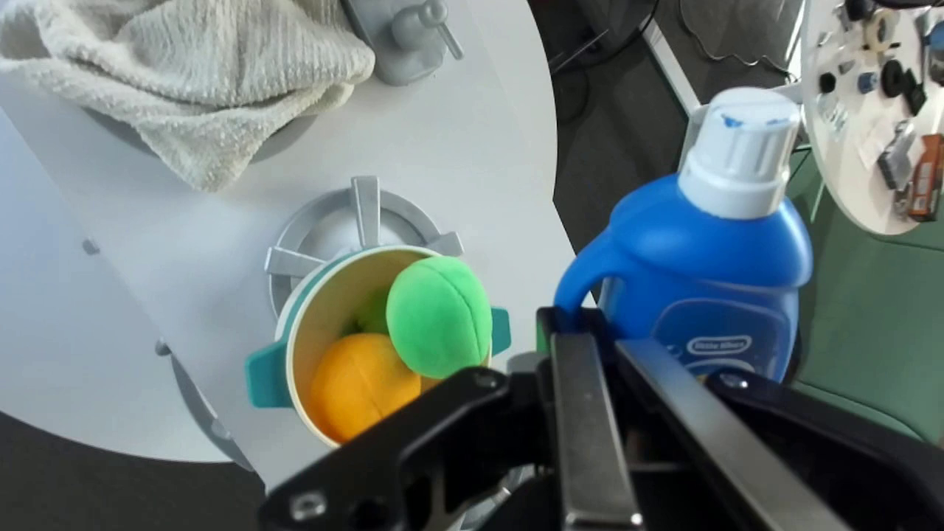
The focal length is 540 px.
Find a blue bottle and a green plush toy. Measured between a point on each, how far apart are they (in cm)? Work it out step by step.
Blue bottle: pixel (699, 257), depth ~ 12.9 cm
Green plush toy: pixel (437, 301), depth ~ 27.9 cm
Gap in the image plane ~ 7.5 cm
Depth gap = 27.9 - 12.9 = 15.0 cm
Total distance = sqrt(gap in the image plane**2 + depth gap**2) = sqrt(7.5**2 + 15.0**2) = 16.8 cm
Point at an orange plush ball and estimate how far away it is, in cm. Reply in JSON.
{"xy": [365, 384], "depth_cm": 30.0}
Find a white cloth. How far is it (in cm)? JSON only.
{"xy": [204, 71], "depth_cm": 28.9}
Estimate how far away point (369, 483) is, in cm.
8.5
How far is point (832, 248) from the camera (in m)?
2.013
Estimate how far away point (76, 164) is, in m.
0.299
